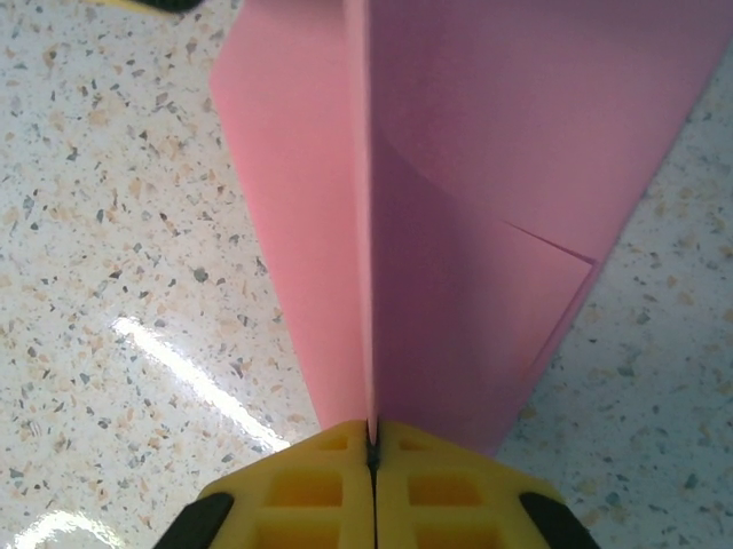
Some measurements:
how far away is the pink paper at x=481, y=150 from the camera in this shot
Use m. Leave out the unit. 0.097
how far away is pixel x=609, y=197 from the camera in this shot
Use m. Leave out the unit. 0.093
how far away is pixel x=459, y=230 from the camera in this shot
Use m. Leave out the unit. 0.098
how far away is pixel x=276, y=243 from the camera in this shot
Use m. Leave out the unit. 0.106
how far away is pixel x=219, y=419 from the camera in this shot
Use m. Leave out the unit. 0.108
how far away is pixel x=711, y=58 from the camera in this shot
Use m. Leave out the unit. 0.090
